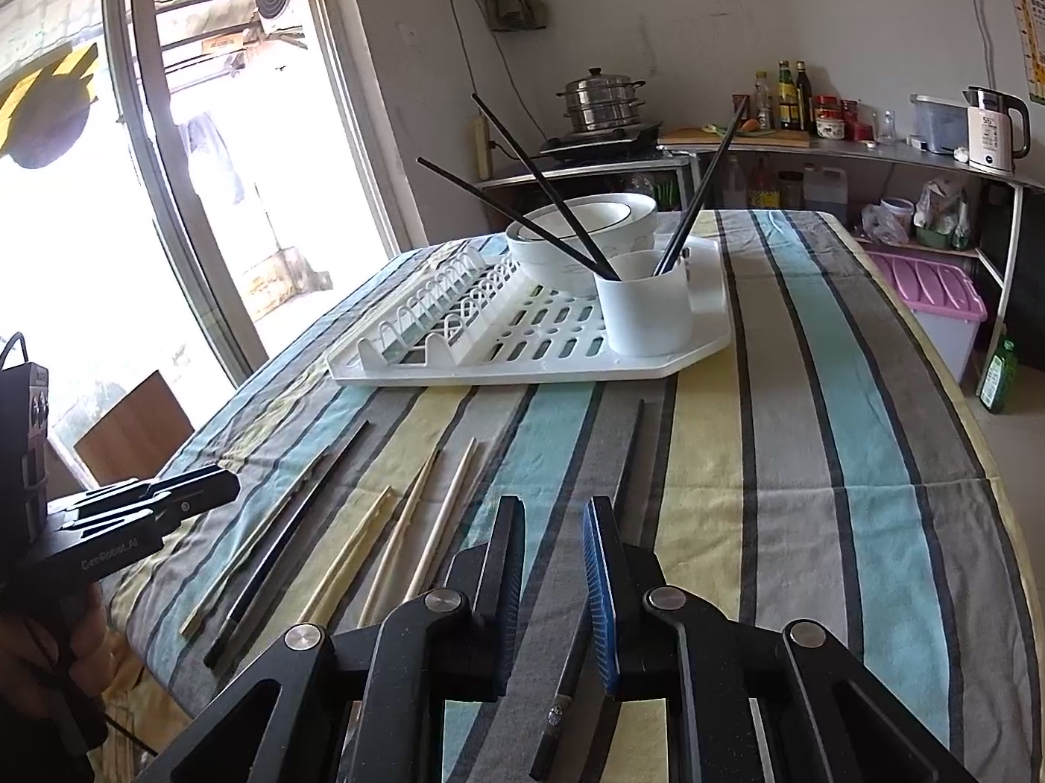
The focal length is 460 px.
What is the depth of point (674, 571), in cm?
20.3
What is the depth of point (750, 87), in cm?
122.0
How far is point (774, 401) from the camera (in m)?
0.28
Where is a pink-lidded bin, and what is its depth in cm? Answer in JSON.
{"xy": [935, 301], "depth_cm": 94.4}
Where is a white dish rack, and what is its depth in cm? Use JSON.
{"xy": [476, 322], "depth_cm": 42.7}
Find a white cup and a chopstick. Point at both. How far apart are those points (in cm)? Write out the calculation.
White cup: pixel (646, 311), depth ≈ 31.0 cm
Chopstick: pixel (671, 254), depth ≈ 32.3 cm
Offset in the image plane ≈ 5.3 cm
Depth offset = 32.3 - 31.0 = 1.3 cm
Distance = sqrt(offset in the image plane^2 + depth offset^2) = sqrt(5.3^2 + 1.3^2) = 5.5 cm
